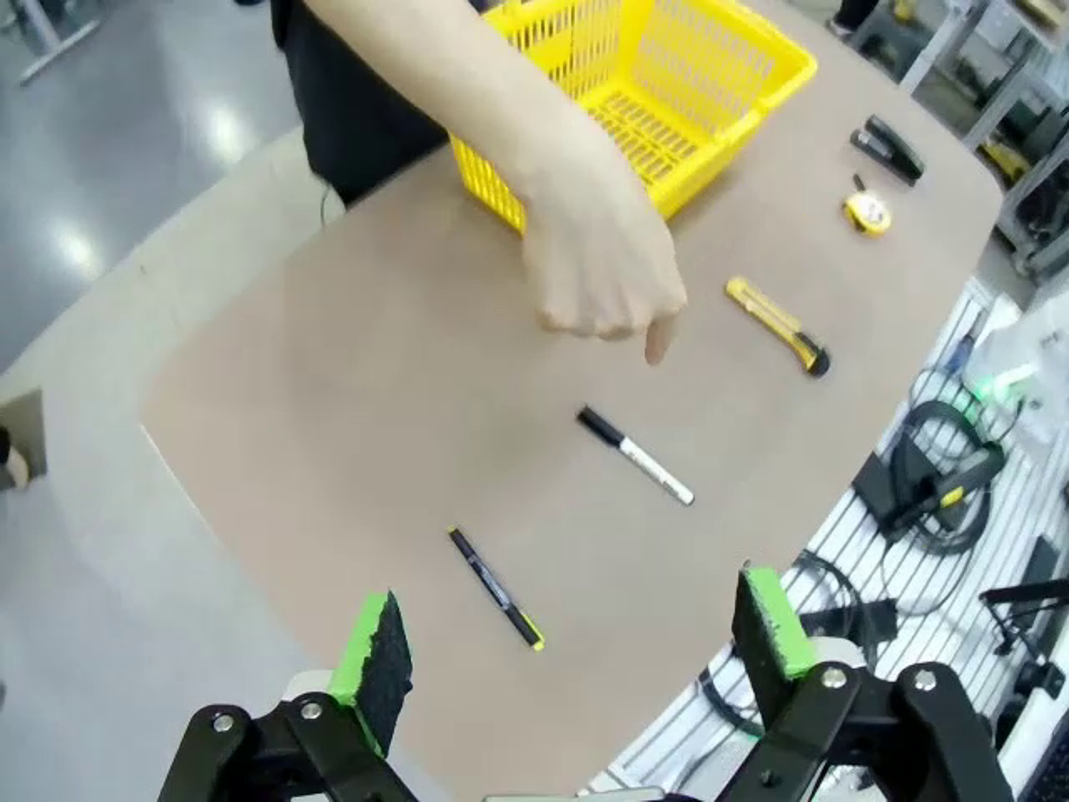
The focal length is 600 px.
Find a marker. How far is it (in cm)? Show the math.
Pixel: (588, 416)
Endpoints: (580, 411), (691, 499)
Apparent size = sqrt((691 - 580)^2 + (499 - 411)^2) = 142 px
Physical size: about 13.5 cm
Depth = focal length * physical size / apparent size = 600 * 13.5 / 142 = 57.0 cm
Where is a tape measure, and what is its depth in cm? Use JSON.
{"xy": [871, 216], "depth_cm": 66.8}
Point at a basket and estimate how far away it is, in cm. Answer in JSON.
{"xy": [680, 79], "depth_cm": 65.1}
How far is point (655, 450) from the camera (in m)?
0.567
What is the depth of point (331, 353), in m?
0.575
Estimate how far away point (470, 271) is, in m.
0.613
